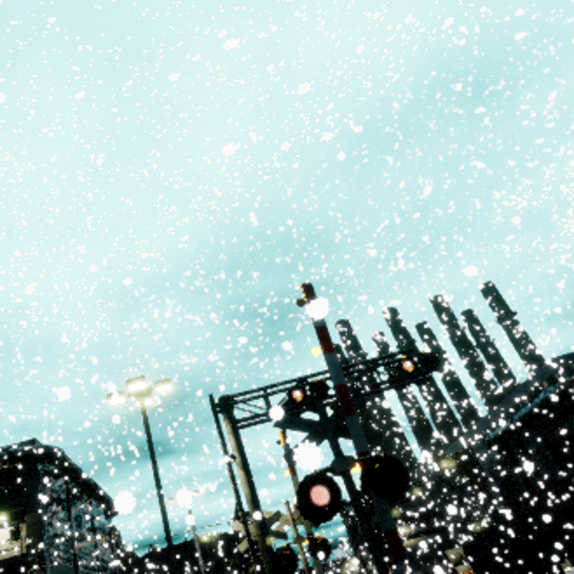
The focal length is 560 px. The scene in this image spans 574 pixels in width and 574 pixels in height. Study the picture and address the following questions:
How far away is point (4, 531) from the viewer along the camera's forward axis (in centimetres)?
3266

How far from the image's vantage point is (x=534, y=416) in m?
40.8

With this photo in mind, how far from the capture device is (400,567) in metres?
9.87

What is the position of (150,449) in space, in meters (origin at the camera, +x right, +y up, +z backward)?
(-4.98, -5.73, -19.56)

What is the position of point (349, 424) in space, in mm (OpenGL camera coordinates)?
(991, -2524, -10945)

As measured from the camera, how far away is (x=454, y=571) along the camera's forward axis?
71.9 metres

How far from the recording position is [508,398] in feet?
144

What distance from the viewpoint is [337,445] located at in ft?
35.0

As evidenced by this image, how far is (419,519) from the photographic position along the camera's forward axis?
85719 mm

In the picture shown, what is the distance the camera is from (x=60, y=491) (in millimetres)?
39663

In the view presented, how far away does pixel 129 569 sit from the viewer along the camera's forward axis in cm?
7109

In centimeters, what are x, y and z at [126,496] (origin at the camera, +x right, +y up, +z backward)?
(-108, -136, -360)
